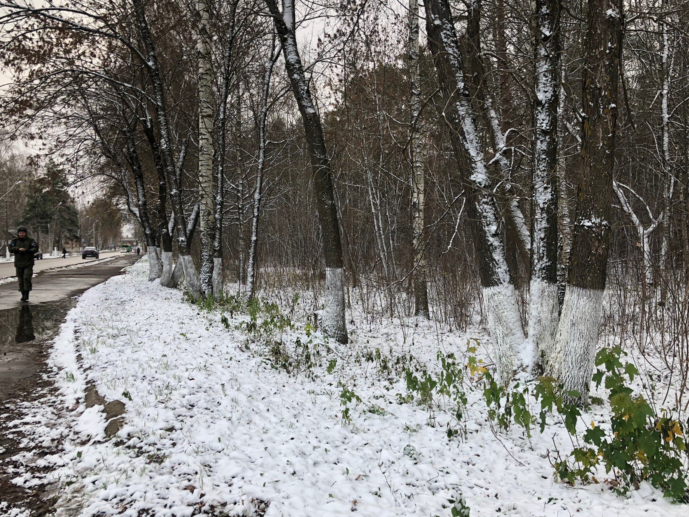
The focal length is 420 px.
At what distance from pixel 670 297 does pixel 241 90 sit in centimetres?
1420

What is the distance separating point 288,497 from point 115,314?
8288mm

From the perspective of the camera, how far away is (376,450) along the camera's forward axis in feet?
12.8

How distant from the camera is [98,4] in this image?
11.8 meters

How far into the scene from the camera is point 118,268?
31.1 meters

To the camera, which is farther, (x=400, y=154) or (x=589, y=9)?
(x=400, y=154)

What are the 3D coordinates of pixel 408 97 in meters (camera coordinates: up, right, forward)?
(4.18, 1.68, 10.78)

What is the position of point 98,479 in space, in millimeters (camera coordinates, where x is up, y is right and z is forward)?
(-1668, -1851, 3237)

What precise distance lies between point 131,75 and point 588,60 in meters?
16.1

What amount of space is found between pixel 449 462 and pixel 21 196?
62.4 metres

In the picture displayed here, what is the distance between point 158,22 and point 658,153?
47.6ft

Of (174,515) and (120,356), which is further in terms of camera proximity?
(120,356)

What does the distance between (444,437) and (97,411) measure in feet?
11.8

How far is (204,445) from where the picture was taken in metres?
3.64

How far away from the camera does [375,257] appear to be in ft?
45.4

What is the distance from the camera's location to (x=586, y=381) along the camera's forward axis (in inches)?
179

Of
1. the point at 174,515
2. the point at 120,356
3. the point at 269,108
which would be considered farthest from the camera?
the point at 269,108

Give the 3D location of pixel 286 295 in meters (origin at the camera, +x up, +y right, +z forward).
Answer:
(-1.12, -1.71, 12.58)

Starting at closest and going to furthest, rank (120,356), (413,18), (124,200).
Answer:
(120,356)
(413,18)
(124,200)

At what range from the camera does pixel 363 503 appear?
10.1 ft

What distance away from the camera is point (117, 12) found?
11977mm

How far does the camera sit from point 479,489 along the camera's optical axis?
3279mm

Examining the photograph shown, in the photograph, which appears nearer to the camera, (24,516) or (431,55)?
(24,516)
